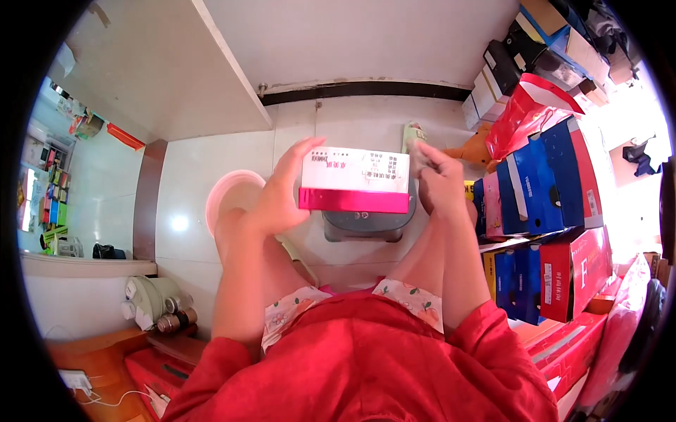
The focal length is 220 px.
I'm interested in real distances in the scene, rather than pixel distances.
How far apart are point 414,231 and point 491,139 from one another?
489 mm

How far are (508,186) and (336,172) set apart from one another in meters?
0.460

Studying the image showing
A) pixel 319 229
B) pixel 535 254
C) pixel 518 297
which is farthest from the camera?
pixel 319 229

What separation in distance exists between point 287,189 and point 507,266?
2.009ft

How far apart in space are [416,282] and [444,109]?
3.161ft

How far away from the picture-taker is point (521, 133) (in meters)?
0.499

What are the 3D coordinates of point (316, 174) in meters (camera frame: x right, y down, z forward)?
(-0.045, -0.052, 0.303)

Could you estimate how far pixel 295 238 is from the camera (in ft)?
2.810

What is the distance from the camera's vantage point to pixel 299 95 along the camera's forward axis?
92.7cm

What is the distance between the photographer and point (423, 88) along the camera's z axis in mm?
924

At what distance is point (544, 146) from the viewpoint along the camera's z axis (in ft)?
0.963

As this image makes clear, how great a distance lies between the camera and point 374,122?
36.37 inches

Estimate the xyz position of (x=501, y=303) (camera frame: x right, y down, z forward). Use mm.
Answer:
(473, 286, 498)

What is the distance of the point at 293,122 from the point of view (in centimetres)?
97.3

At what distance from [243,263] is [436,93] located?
3.771 ft

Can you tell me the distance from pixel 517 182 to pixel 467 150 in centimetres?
37.8

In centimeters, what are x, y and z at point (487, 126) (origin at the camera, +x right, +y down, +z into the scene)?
(58.9, -35.9, 72.9)

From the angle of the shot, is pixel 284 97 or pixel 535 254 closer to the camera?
pixel 535 254

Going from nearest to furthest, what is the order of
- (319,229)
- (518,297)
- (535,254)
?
(535,254) < (518,297) < (319,229)

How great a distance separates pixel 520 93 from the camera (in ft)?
1.344

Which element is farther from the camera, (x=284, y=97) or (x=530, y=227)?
(x=284, y=97)

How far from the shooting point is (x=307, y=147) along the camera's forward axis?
0.262m
